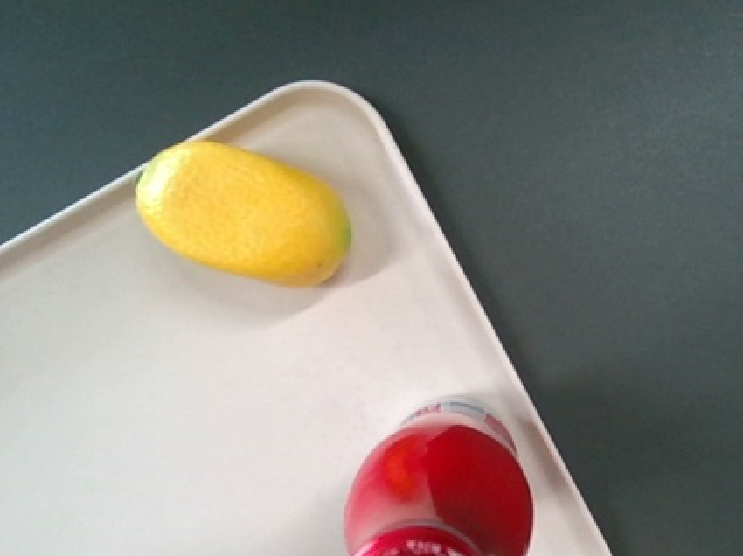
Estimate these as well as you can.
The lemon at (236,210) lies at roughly 24.9 centimetres from the camera.
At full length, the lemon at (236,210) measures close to 8.1 centimetres.
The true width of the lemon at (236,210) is 4.5 centimetres.
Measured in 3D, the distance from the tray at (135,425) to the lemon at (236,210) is 11.4 centimetres.
